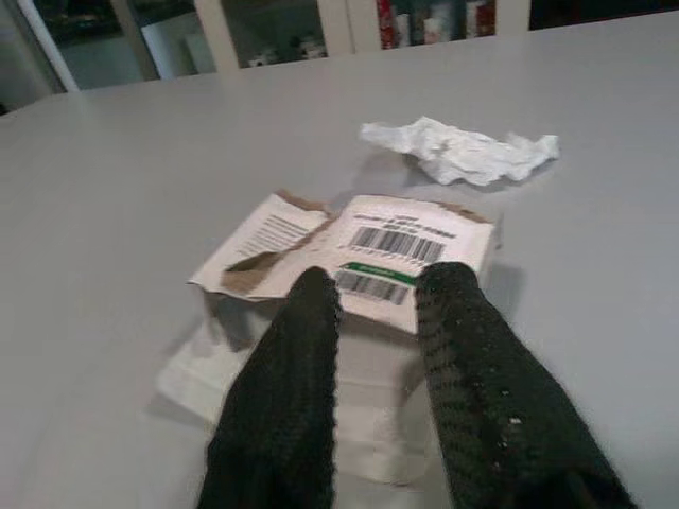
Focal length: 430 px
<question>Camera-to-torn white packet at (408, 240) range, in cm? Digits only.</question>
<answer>16.0</answer>
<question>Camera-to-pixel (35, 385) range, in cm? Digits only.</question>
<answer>17.5</answer>
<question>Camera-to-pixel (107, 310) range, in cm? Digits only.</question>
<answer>20.8</answer>
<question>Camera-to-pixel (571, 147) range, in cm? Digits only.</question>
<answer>25.5</answer>
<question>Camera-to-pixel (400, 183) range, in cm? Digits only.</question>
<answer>25.6</answer>
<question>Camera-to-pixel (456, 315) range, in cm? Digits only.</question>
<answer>7.7</answer>
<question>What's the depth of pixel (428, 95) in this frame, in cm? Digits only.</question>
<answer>38.0</answer>
